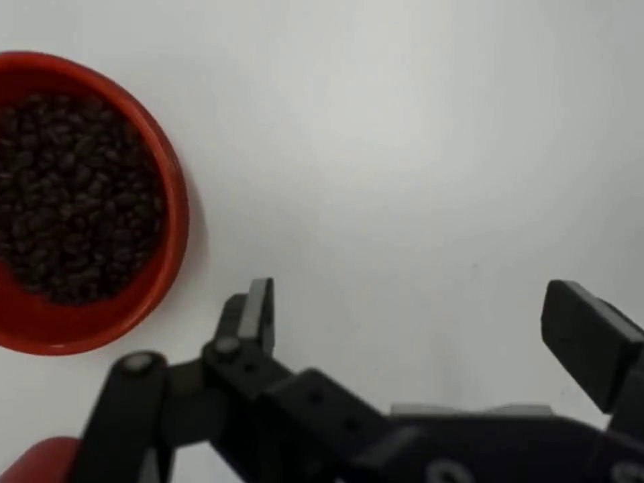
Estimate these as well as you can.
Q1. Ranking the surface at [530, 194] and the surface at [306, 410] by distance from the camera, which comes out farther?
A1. The surface at [530, 194] is further.

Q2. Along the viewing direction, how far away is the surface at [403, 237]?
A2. Somewhere near 0.317 m.

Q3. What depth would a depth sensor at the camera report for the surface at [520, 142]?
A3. About 0.300 m from the camera.

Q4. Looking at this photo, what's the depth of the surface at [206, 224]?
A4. 0.327 m or so.

